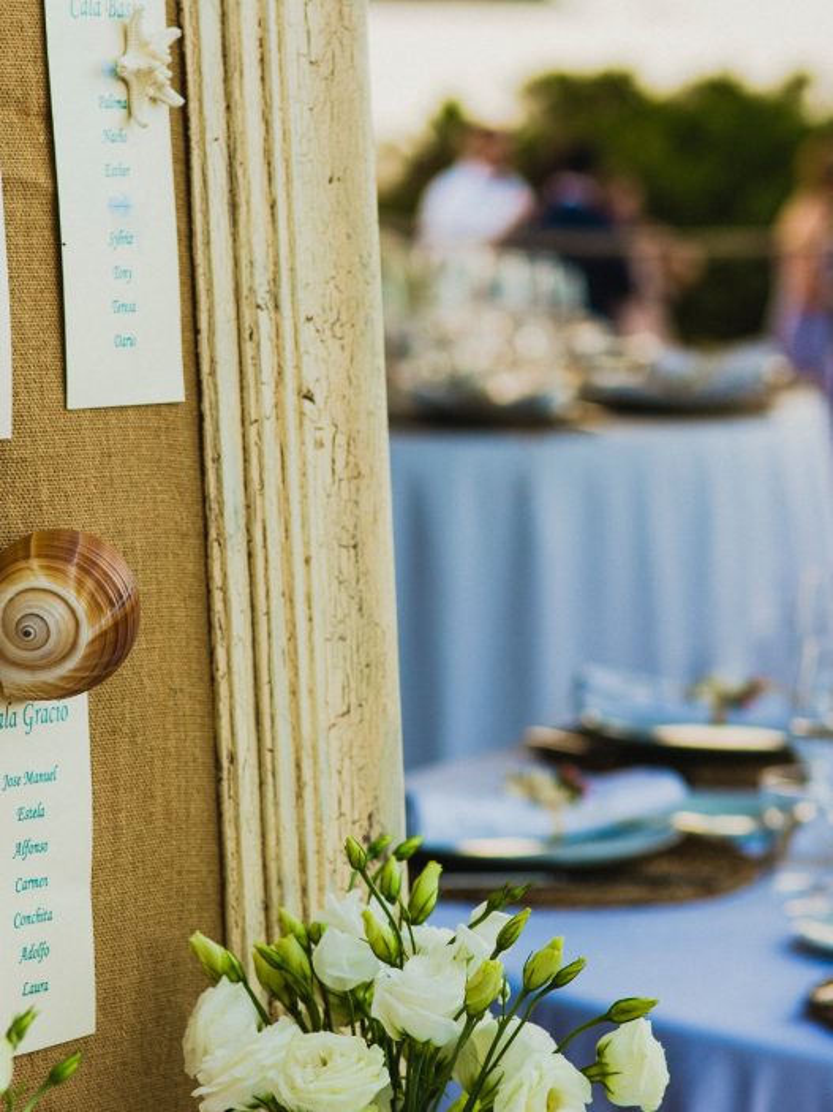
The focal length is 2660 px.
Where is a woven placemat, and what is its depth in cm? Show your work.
Position in the image: (620, 880)
Opposite edges: (443, 889), (765, 867)
Size in pixels = √((765 - 443)² + (889 - 867)²) = 323 px
Physical size ≈ 35.1 cm
Distance = focal length × physical size / size in pixels = 2660 × 35.1 / 323 = 289.1 cm
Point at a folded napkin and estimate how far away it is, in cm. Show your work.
Position in the image: (520, 816)
Opposite edges: (407, 804), (685, 794)
Size in pixels = √((685 - 407)² + (804 - 794)²) = 278 px
Physical size ≈ 31.2 cm
Distance = focal length × physical size / size in pixels = 2660 × 31.2 / 278 = 298.5 cm
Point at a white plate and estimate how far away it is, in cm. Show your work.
Position in the image: (568, 850)
Opposite edges: (425, 853), (682, 837)
Size in pixels = √((682 - 425)² + (853 - 837)²) = 257 px
Physical size ≈ 28.1 cm
Distance = focal length × physical size / size in pixels = 2660 × 28.1 / 257 = 290.8 cm
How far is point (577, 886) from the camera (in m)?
2.863
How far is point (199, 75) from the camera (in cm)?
214.9
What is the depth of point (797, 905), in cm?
278.0
